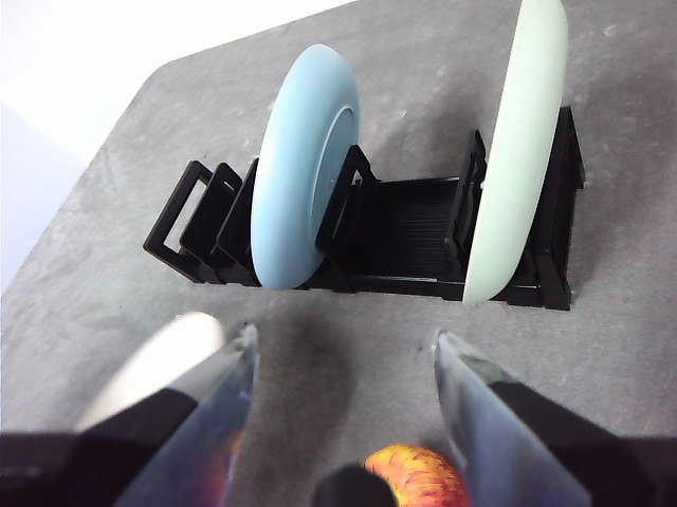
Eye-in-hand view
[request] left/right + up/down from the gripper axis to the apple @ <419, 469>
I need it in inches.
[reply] Right 1.6 in, then down 5.3 in.
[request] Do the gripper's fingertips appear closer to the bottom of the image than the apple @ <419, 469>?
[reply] No.
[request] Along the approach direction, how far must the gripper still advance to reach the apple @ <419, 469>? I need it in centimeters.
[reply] Roughly 8.8 cm.
